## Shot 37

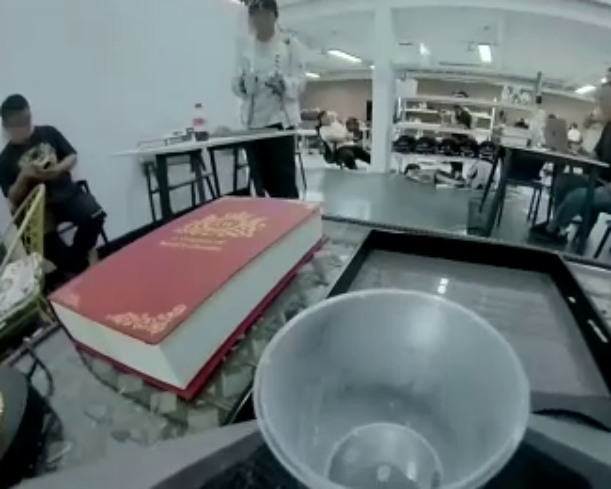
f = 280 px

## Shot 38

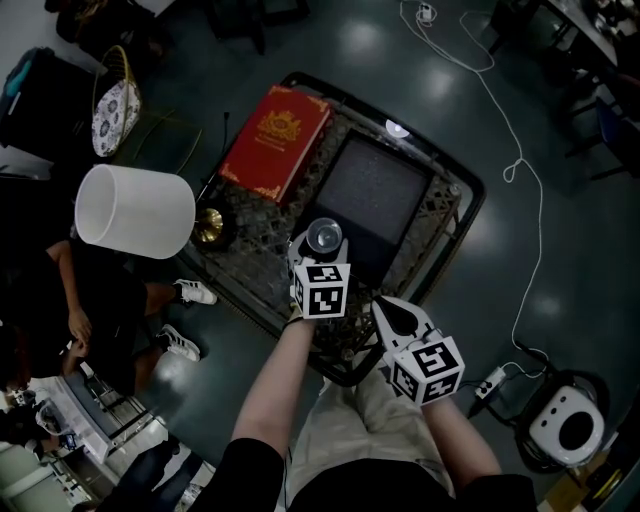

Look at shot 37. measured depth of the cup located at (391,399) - 3 in
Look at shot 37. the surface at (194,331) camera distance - 7 in
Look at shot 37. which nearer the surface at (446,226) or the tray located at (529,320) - The tray located at (529,320)
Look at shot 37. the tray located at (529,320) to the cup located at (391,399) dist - 7 in
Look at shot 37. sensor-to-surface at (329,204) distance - 110 in
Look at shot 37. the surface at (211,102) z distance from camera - 112 in
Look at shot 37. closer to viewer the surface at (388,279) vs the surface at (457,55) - The surface at (388,279)
